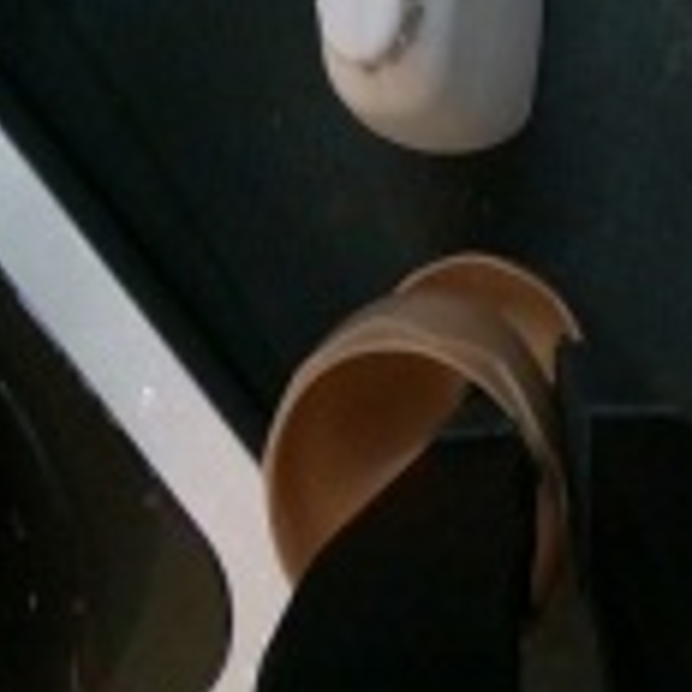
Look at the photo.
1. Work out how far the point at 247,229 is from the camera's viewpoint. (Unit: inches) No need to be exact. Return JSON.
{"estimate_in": 8}
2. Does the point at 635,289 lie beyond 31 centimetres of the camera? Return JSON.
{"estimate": false}
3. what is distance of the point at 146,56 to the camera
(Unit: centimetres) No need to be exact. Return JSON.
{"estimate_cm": 19}
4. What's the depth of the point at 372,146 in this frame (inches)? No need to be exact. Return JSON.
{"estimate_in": 7}
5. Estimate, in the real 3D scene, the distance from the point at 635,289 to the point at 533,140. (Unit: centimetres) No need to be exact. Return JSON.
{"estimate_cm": 3}
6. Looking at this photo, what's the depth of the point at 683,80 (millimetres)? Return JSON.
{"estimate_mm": 163}
